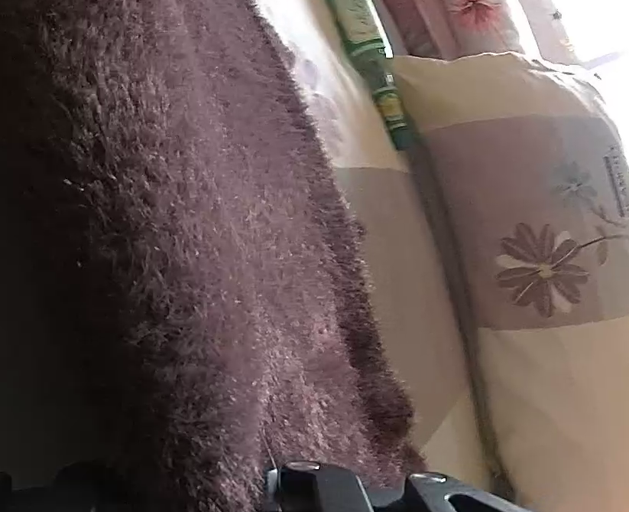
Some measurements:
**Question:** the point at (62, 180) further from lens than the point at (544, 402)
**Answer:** No

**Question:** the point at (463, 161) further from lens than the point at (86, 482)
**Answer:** Yes

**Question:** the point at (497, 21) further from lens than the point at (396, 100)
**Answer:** Yes

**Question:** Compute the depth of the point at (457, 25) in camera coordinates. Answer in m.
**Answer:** 0.813

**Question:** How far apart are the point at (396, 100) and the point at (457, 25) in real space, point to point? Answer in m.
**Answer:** 0.259

